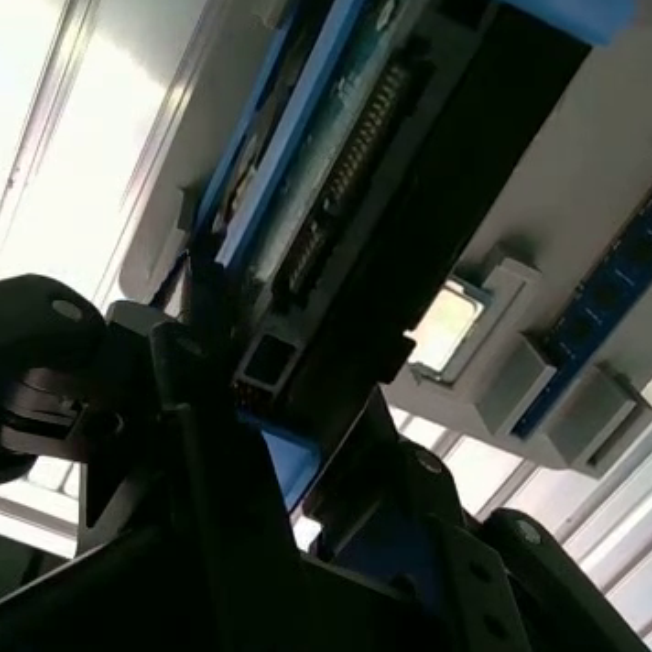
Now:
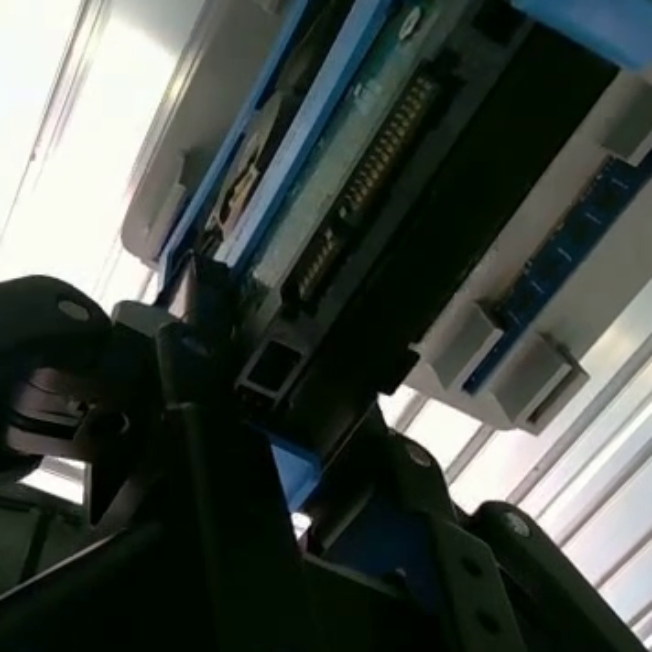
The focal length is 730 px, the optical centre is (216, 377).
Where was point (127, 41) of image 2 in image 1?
[117, 49]
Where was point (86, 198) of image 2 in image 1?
[74, 227]
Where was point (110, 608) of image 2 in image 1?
on the gripper
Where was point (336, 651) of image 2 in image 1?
on the gripper
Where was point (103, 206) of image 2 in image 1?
[93, 234]
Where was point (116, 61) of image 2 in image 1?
[105, 72]
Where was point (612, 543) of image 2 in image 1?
out of view
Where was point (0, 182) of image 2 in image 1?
out of view
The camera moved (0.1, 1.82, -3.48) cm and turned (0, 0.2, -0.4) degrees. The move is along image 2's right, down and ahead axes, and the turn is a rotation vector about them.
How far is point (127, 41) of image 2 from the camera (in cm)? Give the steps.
Match in image 1: (117, 49)
Lens distortion: small
Without the rotation = (117, 49) rotated by (0, -0.2, 0.4) degrees = (117, 48)
Parallax in x = 117 - 127 = -10 px
Pixels from centre = 117 - 216 = -99 px
Depth = (focal length * move right - pixels from centre * move ahead) / parallax = (730 * 0.1 - (-99) * (-3.48)) / (-10) = (73 - 344.52) / (-10) = -271.52 / (-10) = 27.2 cm
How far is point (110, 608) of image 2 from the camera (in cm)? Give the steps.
Match in image 1: it moves with the camera, so can't triangulate
Depth: about 7.4 cm
